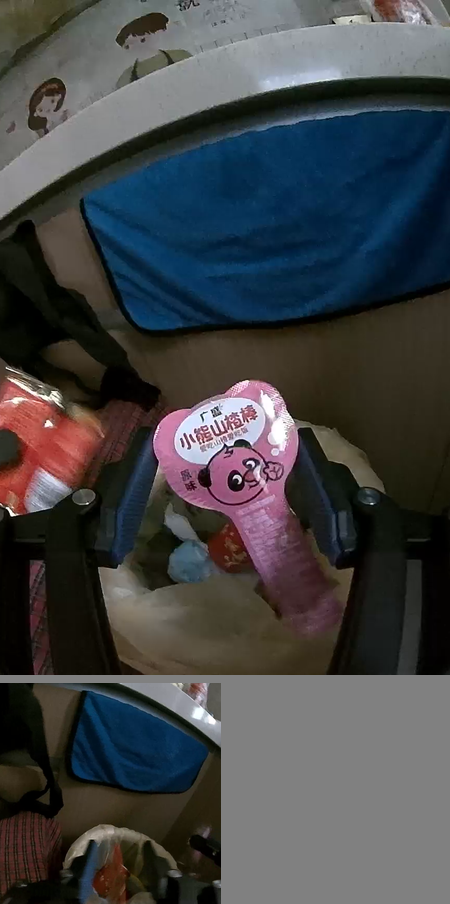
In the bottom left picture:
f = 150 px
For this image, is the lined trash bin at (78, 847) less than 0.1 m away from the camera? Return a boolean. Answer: false
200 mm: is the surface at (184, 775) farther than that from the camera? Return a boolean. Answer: true
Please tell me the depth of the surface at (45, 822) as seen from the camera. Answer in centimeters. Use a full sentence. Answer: In camera coordinates, the surface at (45, 822) has a depth of 29.0 cm.
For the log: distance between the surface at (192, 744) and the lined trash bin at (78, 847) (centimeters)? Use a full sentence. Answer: A string stretched from the surface at (192, 744) to the lined trash bin at (78, 847) would measure 34.6 cm.
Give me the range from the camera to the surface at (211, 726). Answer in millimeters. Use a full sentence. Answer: Measured from the camera, the surface at (211, 726) is 293 mm away.
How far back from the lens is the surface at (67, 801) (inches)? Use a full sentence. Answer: The distance between the lens and the surface at (67, 801) is 12.7 in.
